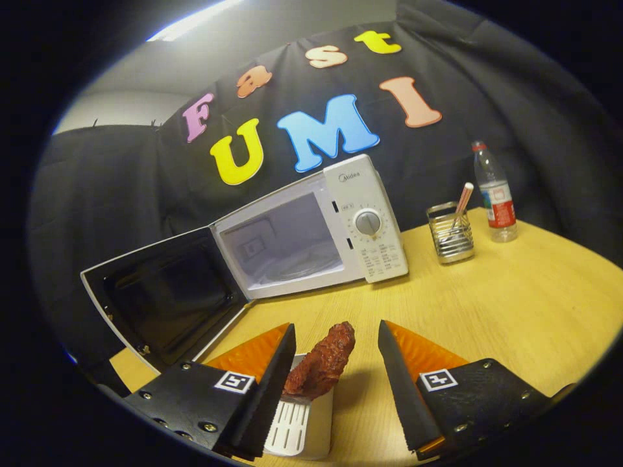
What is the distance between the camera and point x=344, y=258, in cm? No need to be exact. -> about 38 cm
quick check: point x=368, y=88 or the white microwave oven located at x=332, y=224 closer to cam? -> the white microwave oven located at x=332, y=224
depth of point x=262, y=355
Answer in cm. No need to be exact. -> about 9 cm
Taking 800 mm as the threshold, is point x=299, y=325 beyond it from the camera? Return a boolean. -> false
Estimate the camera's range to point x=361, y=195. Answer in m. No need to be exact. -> about 0.32 m
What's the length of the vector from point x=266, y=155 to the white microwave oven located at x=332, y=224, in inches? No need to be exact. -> about 25 in
